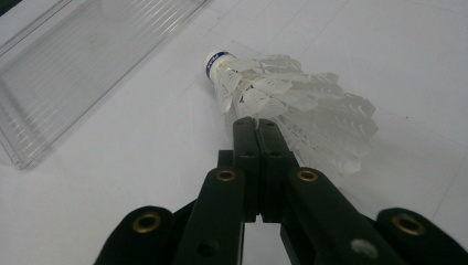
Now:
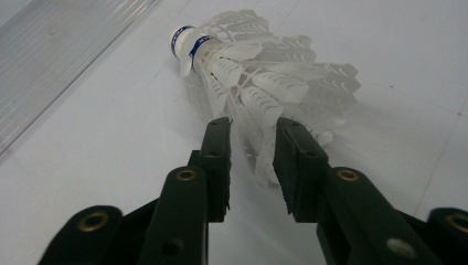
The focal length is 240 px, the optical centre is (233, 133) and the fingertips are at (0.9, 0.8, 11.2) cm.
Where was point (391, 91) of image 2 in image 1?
[406, 121]
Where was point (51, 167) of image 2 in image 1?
[88, 166]
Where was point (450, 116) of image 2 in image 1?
[460, 150]
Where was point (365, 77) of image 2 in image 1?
[386, 109]
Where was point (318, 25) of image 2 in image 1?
[341, 57]
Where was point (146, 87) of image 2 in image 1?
[177, 99]
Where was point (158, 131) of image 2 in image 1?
[187, 142]
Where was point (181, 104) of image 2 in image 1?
[209, 118]
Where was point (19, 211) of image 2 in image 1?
[60, 204]
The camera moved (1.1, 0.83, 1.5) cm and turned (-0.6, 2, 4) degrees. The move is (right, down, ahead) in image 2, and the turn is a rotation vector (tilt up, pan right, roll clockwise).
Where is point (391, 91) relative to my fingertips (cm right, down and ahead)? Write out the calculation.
Match in image 1: (406, 121)
Lens distortion: small
Corrected for the turn = (406, 121) rotated by (0.6, -2, -4) degrees = (392, 107)
Parallax in y = 107 - 91 = 16 px
Pixels from centre = 107 - 133 = -26 px
Depth = (focal length * move down - pixels from centre * move ahead) / parallax = (240 * 0.83 - (-26) * 1.5) / 16 = (199.2 - (-39)) / 16 = 238.2 / 16 = 14.9 cm
Right of the camera = (x - centre x) * depth / focal length = (391 - 233) * 14.9 / 240 = 9.8 cm
Down from the camera = (y - centre y) * depth / focal length = (91 - 133) * 14.9 / 240 = -2.6 cm
From the fingertips = (right, down, depth) - fingertips = (9.8, -2.6, 14.9) - (0.9, 0.8, 11.2) = (8.9, -3.4, 3.7) cm
Is that point where the fingertips would close? no
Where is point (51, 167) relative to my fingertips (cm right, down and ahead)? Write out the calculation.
Match in image 1: (88, 166)
Lens distortion: small
Corrected for the turn = (88, 166) rotated by (0.6, -2, -4) degrees = (79, 175)
Parallax in x = 79 - 51 = 28 px
Pixels from centre = 79 - 233 = -154 px
Depth = (focal length * move right - pixels from centre * move ahead) / parallax = (240 * 1.1 - (-154) * 1.5) / 28 = (264 - (-231)) / 28 = 495 / 28 = 17.7 cm
Right of the camera = (x - centre x) * depth / focal length = (51 - 233) * 17.7 / 240 = -13.4 cm
Down from the camera = (y - centre y) * depth / focal length = (167 - 133) * 17.7 / 240 = 2.5 cm
From the fingertips = (right, down, depth) - fingertips = (-13.4, 2.5, 17.7) - (0.9, 0.8, 11.2) = (-14.3, 1.7, 6.5) cm
Is that point where the fingertips would close? no
